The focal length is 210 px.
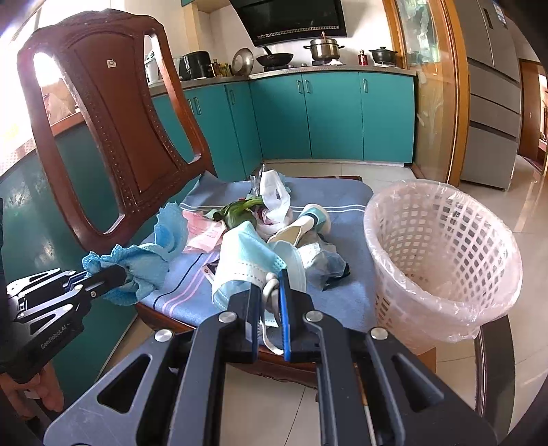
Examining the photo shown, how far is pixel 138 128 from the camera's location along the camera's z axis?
0.34 meters

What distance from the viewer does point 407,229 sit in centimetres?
34.7

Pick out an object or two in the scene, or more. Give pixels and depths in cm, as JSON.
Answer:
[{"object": "white plastic bag", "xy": [274, 195], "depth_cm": 27.4}, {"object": "white lattice waste basket", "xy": [441, 254], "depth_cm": 32.8}, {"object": "dark wooden chair", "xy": [112, 113], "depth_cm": 27.7}, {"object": "pale blue face mask", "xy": [246, 261], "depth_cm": 11.5}]

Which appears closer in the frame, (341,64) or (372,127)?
(341,64)

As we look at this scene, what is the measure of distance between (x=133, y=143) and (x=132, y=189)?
9.6 centimetres

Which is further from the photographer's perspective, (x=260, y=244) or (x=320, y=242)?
(x=320, y=242)

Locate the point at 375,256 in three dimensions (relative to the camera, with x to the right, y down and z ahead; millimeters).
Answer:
(115, 37, 210)

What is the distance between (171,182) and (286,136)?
132.1cm

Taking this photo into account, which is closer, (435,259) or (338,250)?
(338,250)

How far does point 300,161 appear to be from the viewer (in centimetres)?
167.3

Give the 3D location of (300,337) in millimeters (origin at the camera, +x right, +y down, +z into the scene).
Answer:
(10, 41, 67)

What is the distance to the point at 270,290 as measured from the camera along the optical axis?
0.345 feet

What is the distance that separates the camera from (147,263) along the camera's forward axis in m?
0.16

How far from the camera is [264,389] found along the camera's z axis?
0.46 metres

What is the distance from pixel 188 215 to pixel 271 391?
0.52 metres

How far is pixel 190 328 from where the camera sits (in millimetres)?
230

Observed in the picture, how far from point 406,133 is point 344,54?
90.1cm

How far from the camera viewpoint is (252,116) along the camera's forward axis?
4.884 ft
